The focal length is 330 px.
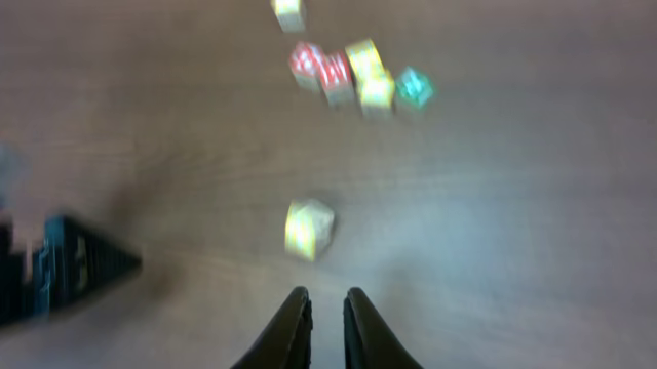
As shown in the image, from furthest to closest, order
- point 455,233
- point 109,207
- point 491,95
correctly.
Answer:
point 109,207
point 491,95
point 455,233

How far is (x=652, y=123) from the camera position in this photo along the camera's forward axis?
29.4 centimetres

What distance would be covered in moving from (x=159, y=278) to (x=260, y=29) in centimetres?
32.2

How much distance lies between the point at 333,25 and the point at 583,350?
0.402 metres

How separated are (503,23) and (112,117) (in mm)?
488

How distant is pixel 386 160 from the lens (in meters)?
0.340

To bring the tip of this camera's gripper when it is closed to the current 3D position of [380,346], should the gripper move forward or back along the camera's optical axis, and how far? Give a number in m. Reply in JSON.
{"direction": "back", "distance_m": 0.034}

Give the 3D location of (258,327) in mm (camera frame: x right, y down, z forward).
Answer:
(-66, 142, 327)

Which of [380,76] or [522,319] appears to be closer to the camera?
[522,319]

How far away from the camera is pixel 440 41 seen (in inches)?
14.18

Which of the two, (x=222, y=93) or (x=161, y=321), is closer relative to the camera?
(x=161, y=321)

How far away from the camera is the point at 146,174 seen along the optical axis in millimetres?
404

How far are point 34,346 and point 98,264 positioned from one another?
0.249 metres

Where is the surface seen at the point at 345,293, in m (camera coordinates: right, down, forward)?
(0.019, 0.105, 0.316)

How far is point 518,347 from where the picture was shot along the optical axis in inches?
10.78

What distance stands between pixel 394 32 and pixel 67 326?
0.501m

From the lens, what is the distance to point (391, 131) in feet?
1.138

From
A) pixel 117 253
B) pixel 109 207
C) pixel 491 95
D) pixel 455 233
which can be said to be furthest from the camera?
pixel 109 207

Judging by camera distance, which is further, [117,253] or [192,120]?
[192,120]

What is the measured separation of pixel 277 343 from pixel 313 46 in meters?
0.385

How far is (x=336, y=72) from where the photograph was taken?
0.347 m

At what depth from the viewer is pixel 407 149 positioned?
338 millimetres

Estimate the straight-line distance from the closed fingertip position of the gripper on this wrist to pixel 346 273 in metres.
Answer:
0.233

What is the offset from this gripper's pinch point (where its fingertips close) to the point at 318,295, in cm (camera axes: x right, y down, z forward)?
(-0.6, 7.4, 22.7)

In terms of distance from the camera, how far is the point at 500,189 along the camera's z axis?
308mm

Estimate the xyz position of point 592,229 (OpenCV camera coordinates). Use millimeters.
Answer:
(230, 40, 283)

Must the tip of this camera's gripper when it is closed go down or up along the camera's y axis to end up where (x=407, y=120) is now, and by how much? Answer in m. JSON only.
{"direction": "up", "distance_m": 0.100}
